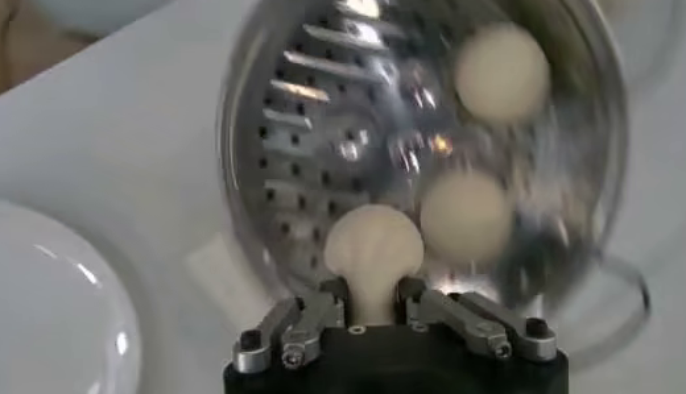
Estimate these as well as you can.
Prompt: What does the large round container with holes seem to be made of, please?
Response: Shiny metal, possibly stainless steel

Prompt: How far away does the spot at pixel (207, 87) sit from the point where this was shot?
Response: 0.461 metres.

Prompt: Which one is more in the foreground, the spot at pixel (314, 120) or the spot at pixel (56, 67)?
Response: The spot at pixel (314, 120).

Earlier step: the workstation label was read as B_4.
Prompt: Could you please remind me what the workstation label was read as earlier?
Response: The workstation label was read as B_4.

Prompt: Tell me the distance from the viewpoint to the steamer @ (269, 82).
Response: 0.322 metres.

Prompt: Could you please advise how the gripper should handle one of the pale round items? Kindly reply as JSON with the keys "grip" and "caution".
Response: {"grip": "gentle, from both sides", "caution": "avoid squeezing hard, as it may be soft"}

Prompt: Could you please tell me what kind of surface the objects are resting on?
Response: The objects are resting on a plain white tabletop.

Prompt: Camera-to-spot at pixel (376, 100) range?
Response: 0.344 metres.

